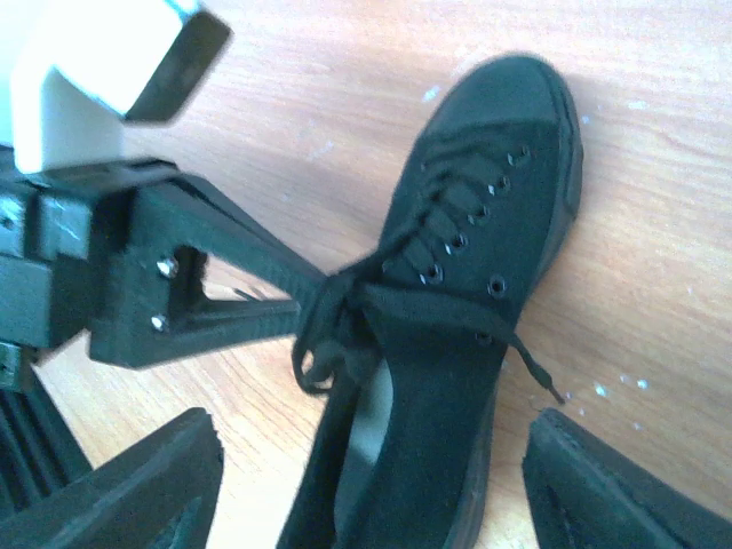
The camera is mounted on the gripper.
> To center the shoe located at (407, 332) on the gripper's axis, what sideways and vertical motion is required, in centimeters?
Right: 1.3 cm, down: 2.2 cm.
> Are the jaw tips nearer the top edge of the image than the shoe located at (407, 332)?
No.
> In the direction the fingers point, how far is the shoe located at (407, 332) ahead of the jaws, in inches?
2.9 in.
